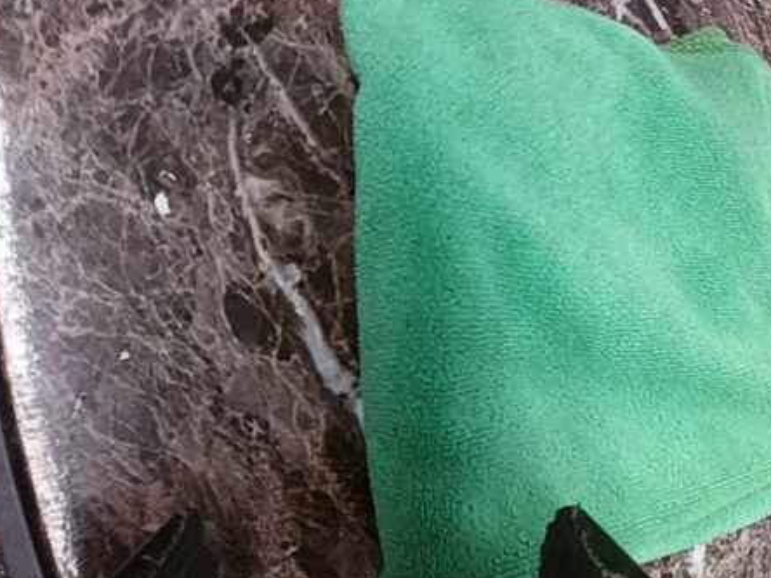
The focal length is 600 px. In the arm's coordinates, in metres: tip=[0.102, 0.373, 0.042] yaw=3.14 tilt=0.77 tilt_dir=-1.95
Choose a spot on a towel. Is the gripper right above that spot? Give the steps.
Towel: at (441, 559)
Going straight down, the gripper lands at: (332, 509)
Gap right in the image ≈ 0.019 m
Gap up in the image ≈ -0.009 m
Image right, in the arm's axes = (cos(yaw), sin(yaw)) = (cos(3.14), sin(3.14)) = (-1.000, 0.002)
Image up, in the arm's axes = (-sin(yaw), cos(yaw)) = (-0.002, -1.000)
Move = gap right × image right + gap up × image up = 0.019 × (-1.000, 0.002) + (-0.009) × (-0.002, -1.000) = (-0.019, 0.009) m
Goal = tip + move = (0.102, 0.373) + (-0.019, 0.009) = (0.083, 0.382) m
Length of the move = √((-0.019)² + 0.009²) = 0.021 m
Lined up (within 0.02 m)? 0.021 ≥ 0.02, so no
